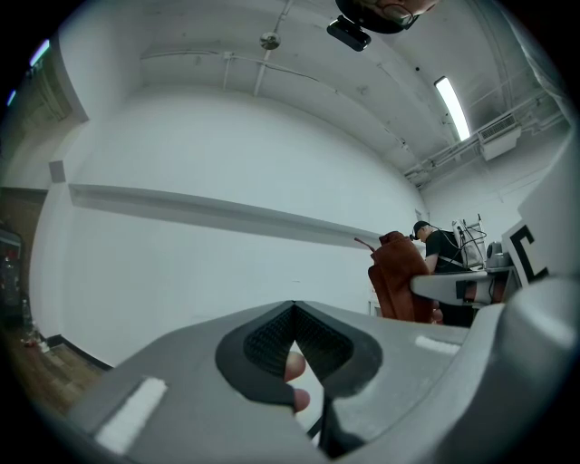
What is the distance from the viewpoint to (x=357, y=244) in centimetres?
134.8

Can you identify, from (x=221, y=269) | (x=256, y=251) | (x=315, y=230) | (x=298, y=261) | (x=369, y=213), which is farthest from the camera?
(x=369, y=213)

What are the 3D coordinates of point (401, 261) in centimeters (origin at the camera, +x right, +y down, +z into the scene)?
(16.2, 4.3, 16.6)

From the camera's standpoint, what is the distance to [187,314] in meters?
0.656

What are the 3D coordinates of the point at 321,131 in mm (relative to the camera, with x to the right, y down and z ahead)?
(367, -1212, 1406)

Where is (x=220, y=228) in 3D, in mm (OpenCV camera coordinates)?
(-483, -25, 882)

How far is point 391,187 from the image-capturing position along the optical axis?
1778 mm

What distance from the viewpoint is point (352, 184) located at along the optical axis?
4.449 feet

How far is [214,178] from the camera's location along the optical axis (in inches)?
31.74

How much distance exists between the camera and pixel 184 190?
2.333 ft

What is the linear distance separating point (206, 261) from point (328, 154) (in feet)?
4.915

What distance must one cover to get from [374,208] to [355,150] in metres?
0.864

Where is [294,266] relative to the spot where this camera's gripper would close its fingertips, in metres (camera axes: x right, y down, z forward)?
(0.025, 0.212, 0.921)

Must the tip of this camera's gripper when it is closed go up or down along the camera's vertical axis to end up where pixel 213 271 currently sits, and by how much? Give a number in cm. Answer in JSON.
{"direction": "down", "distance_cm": 19.9}

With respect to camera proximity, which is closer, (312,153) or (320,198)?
(320,198)

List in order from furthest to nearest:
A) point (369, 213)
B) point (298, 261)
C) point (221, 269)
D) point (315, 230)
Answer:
1. point (369, 213)
2. point (315, 230)
3. point (298, 261)
4. point (221, 269)

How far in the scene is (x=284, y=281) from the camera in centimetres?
97.1

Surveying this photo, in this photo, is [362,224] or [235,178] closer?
[235,178]

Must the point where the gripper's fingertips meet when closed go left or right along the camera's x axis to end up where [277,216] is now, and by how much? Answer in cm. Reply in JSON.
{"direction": "left", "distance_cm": 10.4}

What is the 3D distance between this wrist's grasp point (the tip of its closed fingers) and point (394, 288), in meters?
0.166

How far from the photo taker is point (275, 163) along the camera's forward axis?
1026 mm

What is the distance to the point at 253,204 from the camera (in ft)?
2.852

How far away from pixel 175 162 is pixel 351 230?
1.544m

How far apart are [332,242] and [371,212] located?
609 millimetres

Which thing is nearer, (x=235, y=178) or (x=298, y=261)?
(x=235, y=178)

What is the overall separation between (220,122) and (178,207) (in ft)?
2.645

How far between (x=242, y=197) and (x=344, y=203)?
2.966 ft
